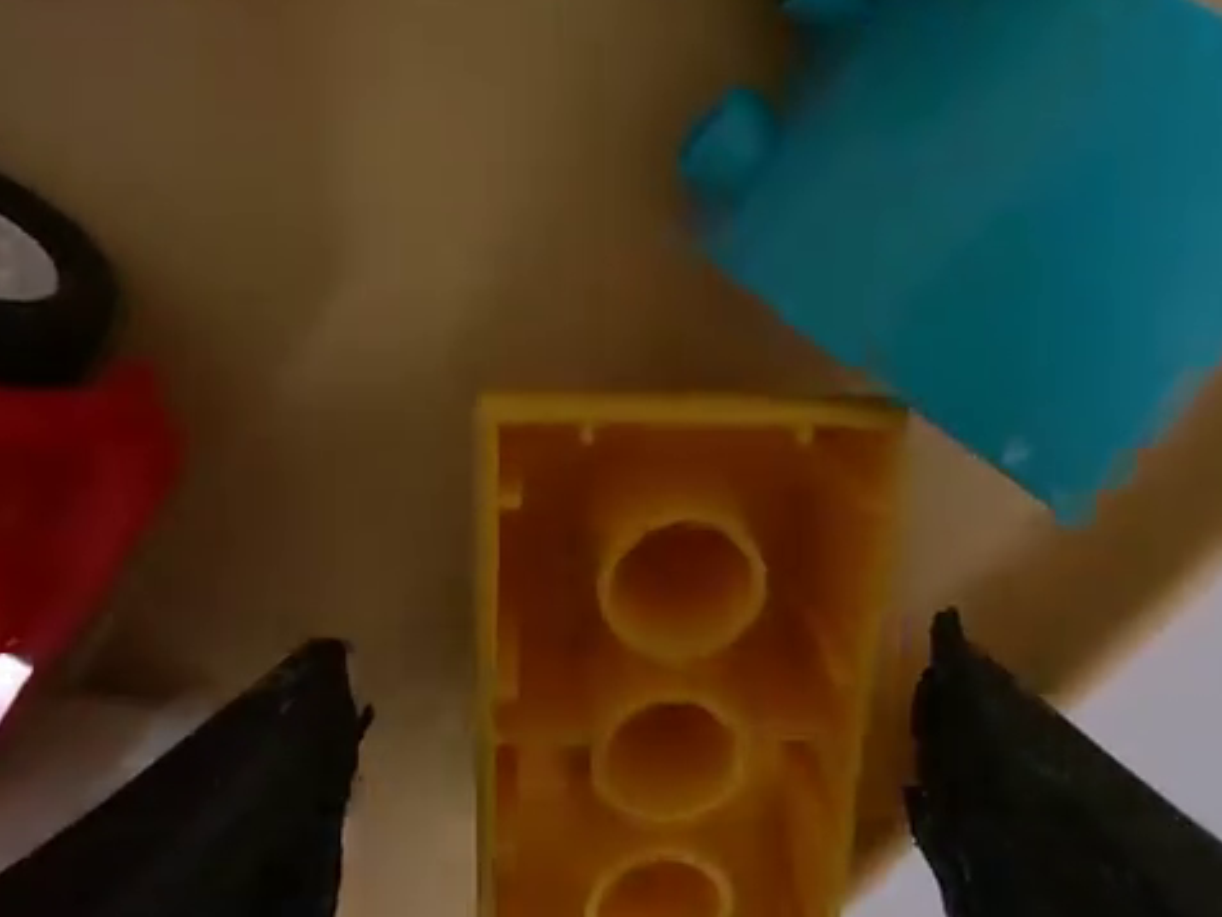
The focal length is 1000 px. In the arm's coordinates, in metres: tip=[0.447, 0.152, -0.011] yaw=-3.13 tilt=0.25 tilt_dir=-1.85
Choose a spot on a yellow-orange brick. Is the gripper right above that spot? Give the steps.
Yellow-orange brick: at (667, 685)
Going straight down, the gripper lands at: (631, 697)
Offset right in the picture ≈ 0.002 m
Offset up in the picture ≈ 0.009 m
Picture right, in the arm's axes = (cos(yaw), sin(yaw)) = (cos(-3.13), sin(-3.13)) = (-1.000, -0.012)
Picture up, in the arm's axes = (-sin(yaw), cos(yaw)) = (0.012, -1.000)
Move = offset right · picture right + offset up · picture up = 0.002 · (-1.000, -0.012) + 0.009 · (0.012, -1.000) = (-0.002, -0.009) m
Goal = tip + move = (0.447, 0.152) + (-0.002, -0.009) = (0.445, 0.143) m
Distance to move = √((-0.002)² + (-0.009)²) = 0.009 m
Lined up (within 0.02 m)? 0.009 < 0.02, so yes
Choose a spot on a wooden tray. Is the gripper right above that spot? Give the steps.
Wooden tray: at (375, 42)
Going straight down, the gripper lands at: (631, 697)
Offset right in the picture ≈ -0.021 m
Offset up in the picture ≈ 0.060 m
Picture right, in the arm's axes = (cos(yaw), sin(yaw)) = (cos(-3.13), sin(-3.13)) = (-1.000, -0.012)
Picture up, in the arm's axes = (-sin(yaw), cos(yaw)) = (0.012, -1.000)
Move = offset right · picture right + offset up · picture up = -0.021 · (-1.000, -0.012) + 0.060 · (0.012, -1.000) = (0.022, -0.060) m
Goal = tip + move = (0.447, 0.152) + (0.022, -0.060) = (0.469, 0.092) m
Distance to move = √(0.022² + (-0.060)²) = 0.064 m
Lined up (within 0.02 m)? 0.064 ≥ 0.02, so no
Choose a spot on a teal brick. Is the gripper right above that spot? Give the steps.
Teal brick: at (1054, 183)
Going straight down, the gripper lands at: (631, 697)
Offset right in the picture ≈ 0.028 m
Offset up in the picture ≈ 0.050 m
Picture right, in the arm's axes = (cos(yaw), sin(yaw)) = (cos(-3.13), sin(-3.13)) = (-1.000, -0.012)
Picture up, in the arm's axes = (-sin(yaw), cos(yaw)) = (0.012, -1.000)
Move = offset right · picture right + offset up · picture up = 0.028 · (-1.000, -0.012) + 0.050 · (0.012, -1.000) = (-0.027, -0.050) m
Goal = tip + move = (0.447, 0.152) + (-0.027, -0.050) = (0.420, 0.102) m
Distance to move = √((-0.027)² + (-0.050)²) = 0.057 m
Lined up (within 0.02 m)? 0.057 ≥ 0.02, so no
